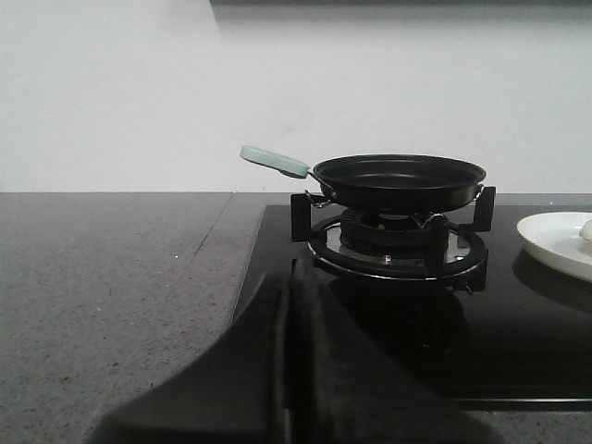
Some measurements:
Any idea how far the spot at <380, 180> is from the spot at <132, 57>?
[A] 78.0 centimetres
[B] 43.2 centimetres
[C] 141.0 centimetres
[B]
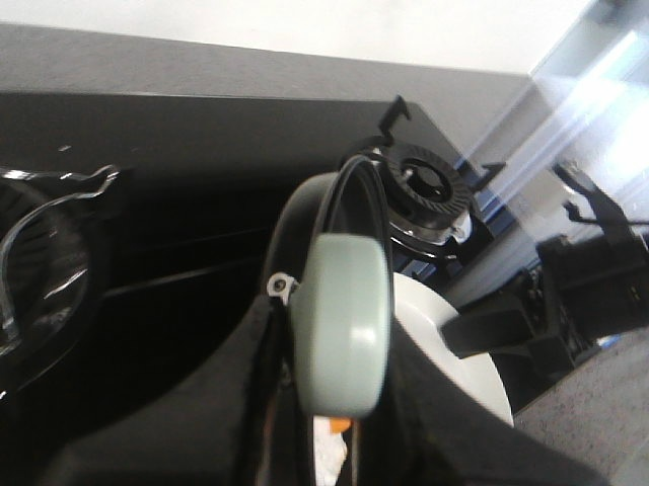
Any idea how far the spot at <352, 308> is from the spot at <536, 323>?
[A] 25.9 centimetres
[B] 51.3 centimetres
[A]
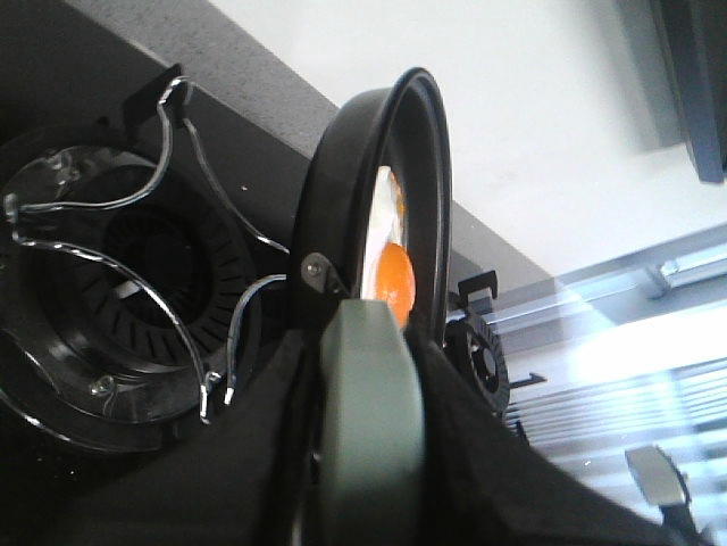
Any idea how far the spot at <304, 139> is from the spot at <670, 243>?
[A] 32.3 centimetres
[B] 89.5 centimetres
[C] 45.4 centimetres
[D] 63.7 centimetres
[B]
